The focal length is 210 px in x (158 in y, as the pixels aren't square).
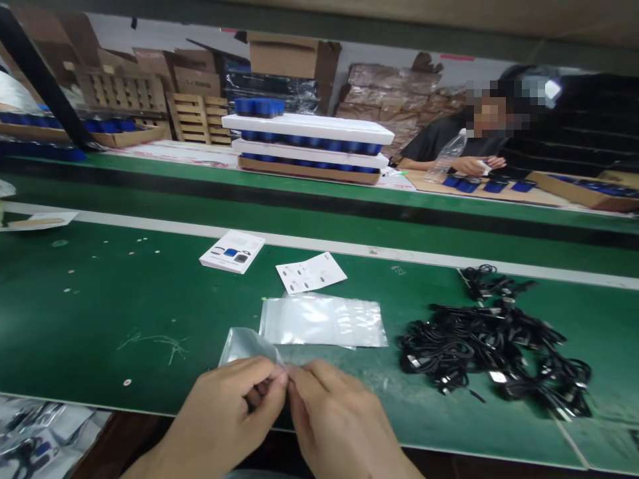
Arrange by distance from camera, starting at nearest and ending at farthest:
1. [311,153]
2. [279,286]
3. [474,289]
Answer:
[279,286]
[474,289]
[311,153]

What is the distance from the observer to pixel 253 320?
275 mm

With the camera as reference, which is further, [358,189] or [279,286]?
[358,189]

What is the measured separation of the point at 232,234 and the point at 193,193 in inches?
13.00

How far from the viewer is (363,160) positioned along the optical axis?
0.72 metres

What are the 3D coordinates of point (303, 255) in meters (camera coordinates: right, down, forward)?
(-0.032, 0.040, 0.387)

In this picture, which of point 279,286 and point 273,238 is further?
point 273,238

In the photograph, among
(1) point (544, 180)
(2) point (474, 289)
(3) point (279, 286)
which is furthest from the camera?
(1) point (544, 180)

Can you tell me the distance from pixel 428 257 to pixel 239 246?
373 mm

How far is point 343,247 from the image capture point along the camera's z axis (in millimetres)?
426

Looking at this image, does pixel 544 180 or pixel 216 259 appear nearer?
pixel 216 259

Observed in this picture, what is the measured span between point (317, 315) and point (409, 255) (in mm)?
262

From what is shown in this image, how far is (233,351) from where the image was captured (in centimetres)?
23.6

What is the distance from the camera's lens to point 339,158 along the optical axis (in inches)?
27.73

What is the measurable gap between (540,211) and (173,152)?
1353 mm

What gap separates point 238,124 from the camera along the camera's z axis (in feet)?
1.99

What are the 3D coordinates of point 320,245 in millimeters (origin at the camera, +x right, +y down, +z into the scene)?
(1, 15, 418)

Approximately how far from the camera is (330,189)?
680 mm

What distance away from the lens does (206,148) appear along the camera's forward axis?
34.61 inches

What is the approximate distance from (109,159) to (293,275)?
2.768 feet

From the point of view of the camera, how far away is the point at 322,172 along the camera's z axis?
2.424 feet

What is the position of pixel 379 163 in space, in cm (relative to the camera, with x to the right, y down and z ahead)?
(20.3, -34.6, 73.7)

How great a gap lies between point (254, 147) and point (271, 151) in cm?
6.1
